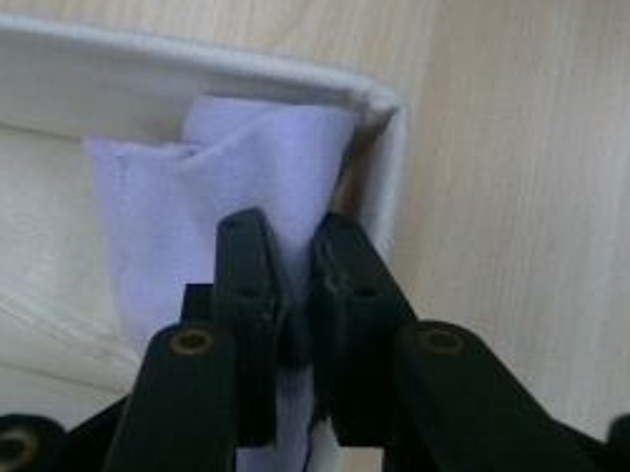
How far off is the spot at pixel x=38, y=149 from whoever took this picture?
Roughly 19.6 centimetres from the viewpoint.

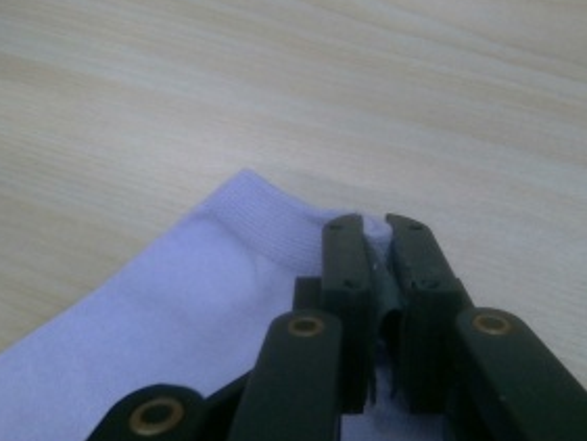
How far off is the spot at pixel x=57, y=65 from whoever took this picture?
Roughly 19.0 centimetres from the viewpoint.

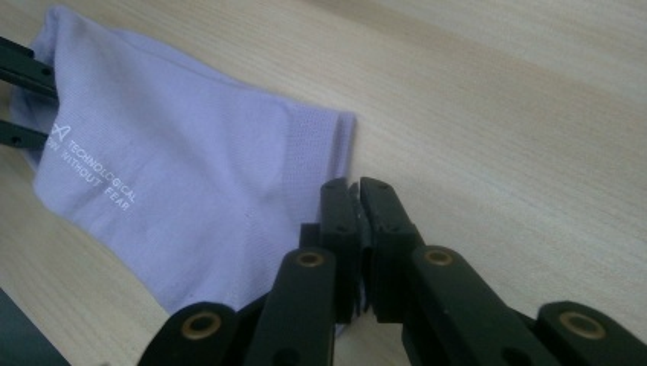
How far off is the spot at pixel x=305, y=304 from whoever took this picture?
Roughly 5.8 centimetres from the viewpoint.

